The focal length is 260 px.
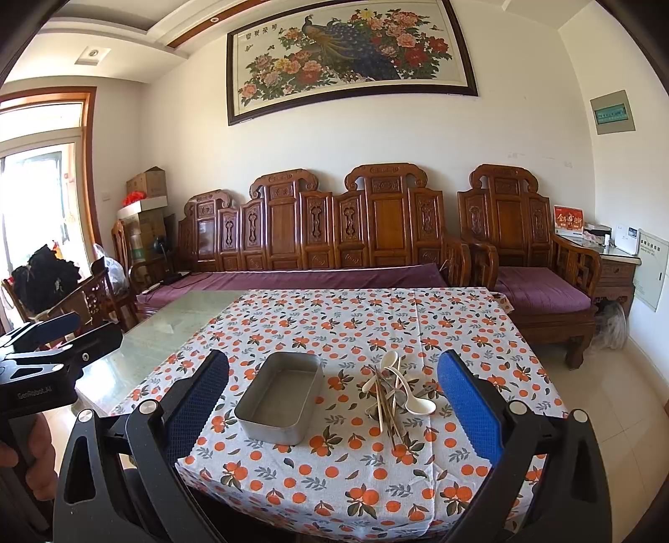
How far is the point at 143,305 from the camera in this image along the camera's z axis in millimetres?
1503

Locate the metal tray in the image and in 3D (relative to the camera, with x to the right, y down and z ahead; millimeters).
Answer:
(279, 397), at (-110, 239, 487)

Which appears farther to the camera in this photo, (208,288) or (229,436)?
(208,288)

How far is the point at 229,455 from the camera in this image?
34.5 centimetres

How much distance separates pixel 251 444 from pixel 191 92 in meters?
2.581

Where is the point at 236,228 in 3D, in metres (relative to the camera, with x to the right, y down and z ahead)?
(-0.732, -0.402, 1.821)

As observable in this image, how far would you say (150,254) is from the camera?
1761 millimetres

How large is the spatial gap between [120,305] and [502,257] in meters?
2.724

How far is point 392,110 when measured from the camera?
4.478ft

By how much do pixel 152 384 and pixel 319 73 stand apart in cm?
193.6

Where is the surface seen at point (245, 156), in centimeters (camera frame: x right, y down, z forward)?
(-65.7, -94.7, 169.4)

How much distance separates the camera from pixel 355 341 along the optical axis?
663mm

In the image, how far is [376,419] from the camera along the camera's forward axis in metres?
0.412

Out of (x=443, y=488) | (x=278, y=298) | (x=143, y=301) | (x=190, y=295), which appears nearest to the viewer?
(x=443, y=488)

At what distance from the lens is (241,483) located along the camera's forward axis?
292 mm

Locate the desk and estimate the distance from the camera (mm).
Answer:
[335, 472], 315 mm

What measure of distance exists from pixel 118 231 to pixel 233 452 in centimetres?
215.5

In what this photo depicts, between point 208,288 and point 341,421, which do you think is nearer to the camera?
point 341,421

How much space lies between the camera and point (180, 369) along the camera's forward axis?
57.8 cm
